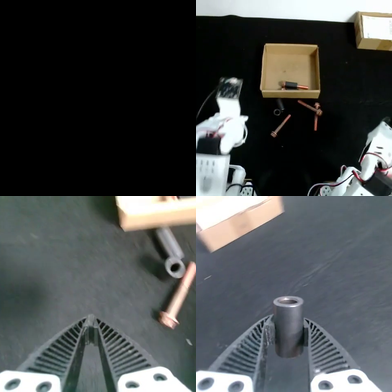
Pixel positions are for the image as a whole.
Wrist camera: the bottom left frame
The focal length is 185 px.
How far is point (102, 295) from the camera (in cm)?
20.3
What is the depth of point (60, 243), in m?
0.208
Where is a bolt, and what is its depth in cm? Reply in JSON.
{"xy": [179, 296], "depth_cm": 19.4}
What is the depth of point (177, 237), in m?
0.206
